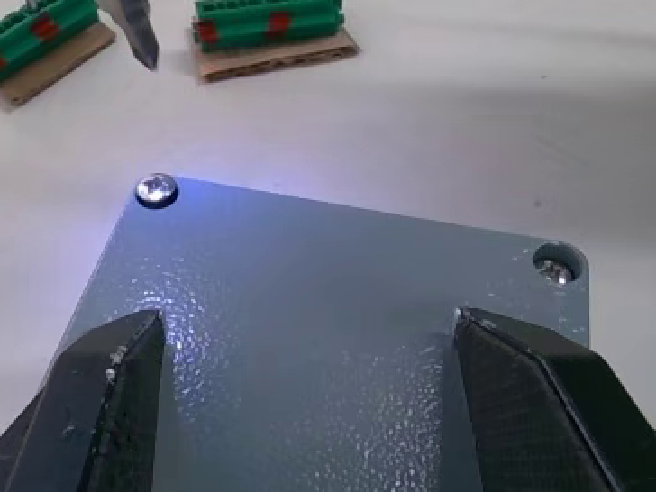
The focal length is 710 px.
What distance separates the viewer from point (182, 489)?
0.09 meters

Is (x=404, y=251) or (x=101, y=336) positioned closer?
(x=101, y=336)

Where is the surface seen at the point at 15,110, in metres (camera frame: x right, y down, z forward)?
(-0.100, -0.044, 0.219)

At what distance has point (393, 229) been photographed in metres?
0.12

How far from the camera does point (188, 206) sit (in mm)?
122

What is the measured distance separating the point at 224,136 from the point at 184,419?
129 millimetres

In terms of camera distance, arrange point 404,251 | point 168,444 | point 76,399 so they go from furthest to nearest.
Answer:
1. point 404,251
2. point 168,444
3. point 76,399

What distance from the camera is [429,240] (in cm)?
11.9

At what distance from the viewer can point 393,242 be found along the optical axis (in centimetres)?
11.8

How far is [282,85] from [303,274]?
12.7cm

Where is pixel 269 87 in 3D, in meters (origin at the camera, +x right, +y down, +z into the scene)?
(-0.019, -0.050, 0.226)

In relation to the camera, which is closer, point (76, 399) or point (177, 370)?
point (76, 399)

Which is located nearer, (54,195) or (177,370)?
(177,370)

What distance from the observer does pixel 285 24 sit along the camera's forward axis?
0.23 m

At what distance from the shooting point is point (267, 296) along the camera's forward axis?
0.364 feet

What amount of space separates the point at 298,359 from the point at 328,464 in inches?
0.64

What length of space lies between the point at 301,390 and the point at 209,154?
0.12m

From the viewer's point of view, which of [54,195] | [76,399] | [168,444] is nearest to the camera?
[76,399]

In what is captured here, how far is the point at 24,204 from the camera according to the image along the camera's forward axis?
0.20 metres

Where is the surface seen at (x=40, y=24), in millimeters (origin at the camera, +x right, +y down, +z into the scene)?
(-91, -71, 219)

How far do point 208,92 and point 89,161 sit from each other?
0.04 m

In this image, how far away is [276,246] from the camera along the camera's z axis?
0.12 metres
